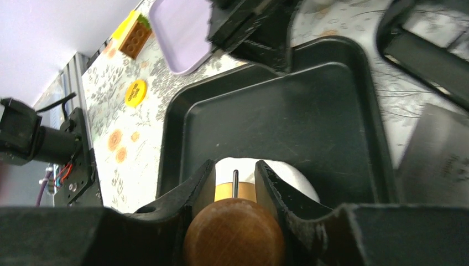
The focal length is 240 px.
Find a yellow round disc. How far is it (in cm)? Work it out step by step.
Position in the image: (135, 93)
Opposite edges: (129, 106), (142, 80)
Size in pixels = √((142 − 129)² + (106 − 80)²) = 29 px
Physical size ≈ 4.9 cm
Depth = focal length × physical size ÷ size in pixels = 240 × 4.9 ÷ 29 = 40.6 cm
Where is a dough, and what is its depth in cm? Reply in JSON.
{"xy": [230, 163], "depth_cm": 26.6}
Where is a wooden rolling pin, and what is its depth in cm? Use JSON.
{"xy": [233, 235], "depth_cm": 6.9}
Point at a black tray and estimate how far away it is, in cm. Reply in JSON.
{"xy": [300, 118], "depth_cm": 24.2}
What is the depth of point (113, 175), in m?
0.38
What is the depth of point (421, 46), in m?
0.18
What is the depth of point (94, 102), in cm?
48.6
